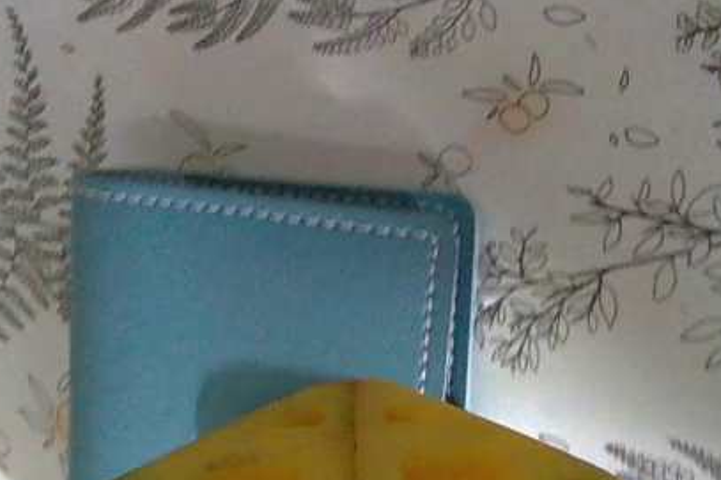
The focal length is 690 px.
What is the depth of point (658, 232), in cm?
11.2
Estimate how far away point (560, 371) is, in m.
0.119
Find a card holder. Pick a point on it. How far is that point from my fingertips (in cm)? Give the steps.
Where the fingertips would meet: pixel (354, 418), depth ≈ 9.3 cm
Card holder: pixel (227, 293), depth ≈ 12.0 cm
Ahead = object depth − fingertip depth = 12.0 − 9.3 = 2.7 cm
Right of the fingertips ≈ -2.2 cm
Down from the fingertips ≈ -1.2 cm
Straight-line distance = √(ahead² + right² + down²) = √(2.7² + (-2.2)² + (-1.2)²) = 3.7 cm
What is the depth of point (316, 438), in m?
0.075
